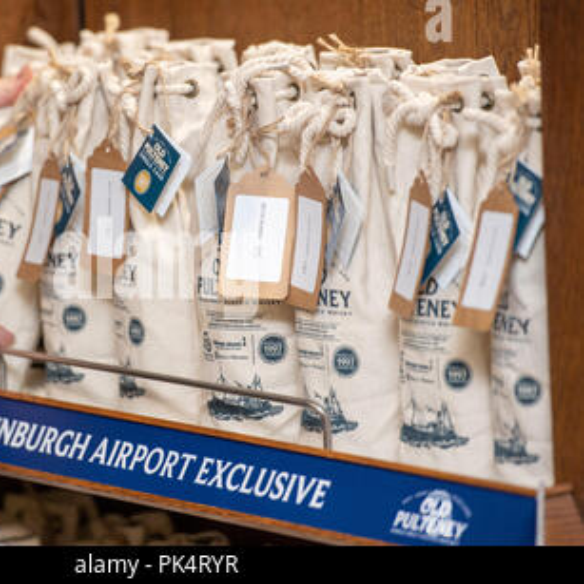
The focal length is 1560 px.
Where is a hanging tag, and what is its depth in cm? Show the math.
Pixel: (487, 261)
Edge pixels: (472, 328), (506, 185)
Span in the image = sqrt((506 - 472)^2 + (328 - 185)^2) = 147 px
Real span: about 10.9 cm
Depth = focal length * real span / span in the image = 1560 * 10.9 / 147 = 115.7 cm
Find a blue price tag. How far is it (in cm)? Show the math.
Pixel: (527, 206)
Edge pixels: (522, 160), (529, 255)
Span in the image = sqrt((529 - 522)^2 + (255 - 160)^2) = 95 px
Real span: about 7.0 cm
Depth = focal length * real span / span in the image = 1560 * 7.0 / 95 = 114.9 cm
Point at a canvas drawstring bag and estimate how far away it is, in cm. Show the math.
Pixel: (520, 299)
Edge pixels: (520, 67), (524, 486)
Span in the image = sqrt((524 - 520)^2 + (486 - 67)^2) = 419 px
Real span: about 31.7 cm
Depth = focal length * real span / span in the image = 1560 * 31.7 / 419 = 118.0 cm
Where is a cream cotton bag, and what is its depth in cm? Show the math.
Pixel: (430, 328)
Edge pixels: (430, 77), (453, 472)
Span in the image = sqrt((453 - 430)^2 + (472 - 77)^2) = 396 px
Real span: about 31.3 cm
Depth = focal length * real span / span in the image = 1560 * 31.3 / 396 = 123.3 cm
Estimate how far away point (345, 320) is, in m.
1.29
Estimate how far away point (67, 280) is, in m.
1.51
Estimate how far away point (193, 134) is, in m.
1.38
